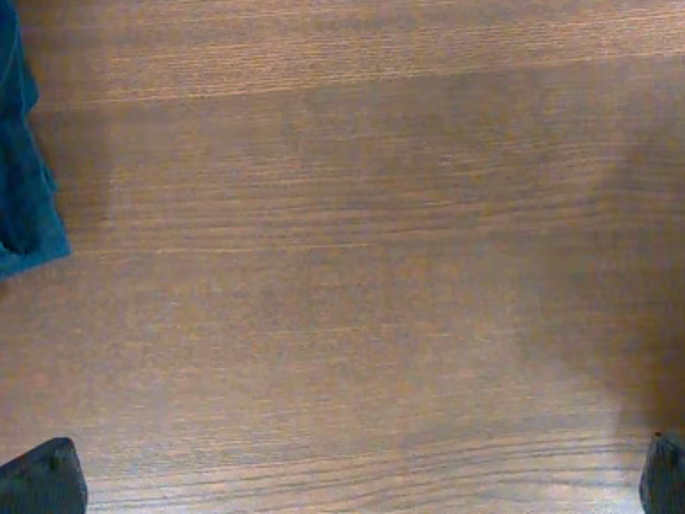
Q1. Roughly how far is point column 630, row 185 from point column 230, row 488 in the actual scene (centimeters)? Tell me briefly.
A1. Roughly 32.1 centimeters.

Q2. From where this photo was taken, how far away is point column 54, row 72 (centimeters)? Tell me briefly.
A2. Roughly 39.7 centimeters from the viewpoint.

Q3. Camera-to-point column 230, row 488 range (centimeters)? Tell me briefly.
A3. 37.6 centimeters from the camera.

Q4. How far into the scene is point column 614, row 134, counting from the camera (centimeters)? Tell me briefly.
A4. Close to 35.9 centimeters.

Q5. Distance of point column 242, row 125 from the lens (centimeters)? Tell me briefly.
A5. Maybe 38.3 centimeters.

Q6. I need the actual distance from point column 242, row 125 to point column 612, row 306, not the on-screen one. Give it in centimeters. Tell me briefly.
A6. Roughly 26.4 centimeters.

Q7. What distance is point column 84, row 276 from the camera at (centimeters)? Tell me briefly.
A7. Approximately 39.0 centimeters.

